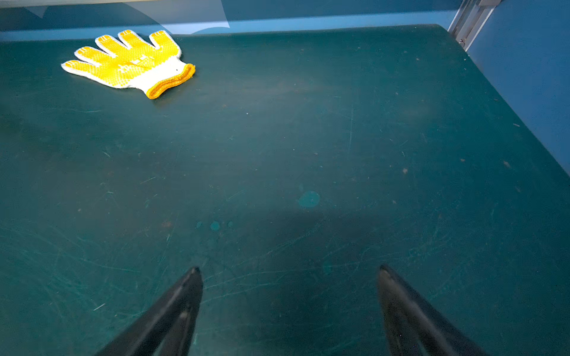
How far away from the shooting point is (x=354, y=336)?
133mm

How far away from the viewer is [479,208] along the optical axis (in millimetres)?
176

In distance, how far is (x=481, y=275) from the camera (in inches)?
5.83

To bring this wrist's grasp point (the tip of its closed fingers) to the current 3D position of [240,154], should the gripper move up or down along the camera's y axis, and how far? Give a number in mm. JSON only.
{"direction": "up", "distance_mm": 70}

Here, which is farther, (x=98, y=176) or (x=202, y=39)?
(x=202, y=39)

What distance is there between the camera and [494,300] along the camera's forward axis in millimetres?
140

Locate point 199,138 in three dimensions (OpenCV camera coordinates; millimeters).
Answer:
(-99, -38, 236)

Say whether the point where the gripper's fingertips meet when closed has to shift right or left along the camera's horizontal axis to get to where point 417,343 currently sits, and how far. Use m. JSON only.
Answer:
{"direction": "right", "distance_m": 0.042}

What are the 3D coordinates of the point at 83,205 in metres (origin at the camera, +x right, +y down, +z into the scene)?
(-0.195, 0.030, 0.194)

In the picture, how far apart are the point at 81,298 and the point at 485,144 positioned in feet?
1.288

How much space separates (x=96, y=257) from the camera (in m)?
0.167

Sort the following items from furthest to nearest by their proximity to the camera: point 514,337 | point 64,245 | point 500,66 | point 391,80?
point 500,66
point 391,80
point 64,245
point 514,337

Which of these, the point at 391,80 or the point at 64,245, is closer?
the point at 64,245

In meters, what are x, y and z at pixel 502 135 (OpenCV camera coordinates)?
(0.241, -0.038, 0.219)

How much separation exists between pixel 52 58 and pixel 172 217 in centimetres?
41.9

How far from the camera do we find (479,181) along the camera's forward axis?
0.190m

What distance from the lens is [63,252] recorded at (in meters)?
0.171

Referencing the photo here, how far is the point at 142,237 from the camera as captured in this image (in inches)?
6.89

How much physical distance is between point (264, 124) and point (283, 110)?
33mm

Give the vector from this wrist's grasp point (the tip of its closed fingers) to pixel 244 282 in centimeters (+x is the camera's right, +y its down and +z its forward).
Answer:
(-3.5, 2.7, 5.8)

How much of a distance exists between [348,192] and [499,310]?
12.3 cm

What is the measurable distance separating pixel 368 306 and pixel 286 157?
5.50 inches

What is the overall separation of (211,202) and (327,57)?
276mm

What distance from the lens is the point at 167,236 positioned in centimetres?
17.4

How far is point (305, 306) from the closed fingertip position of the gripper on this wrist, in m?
0.063

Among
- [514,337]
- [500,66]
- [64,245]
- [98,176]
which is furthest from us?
[500,66]

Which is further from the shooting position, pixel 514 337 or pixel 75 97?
pixel 75 97
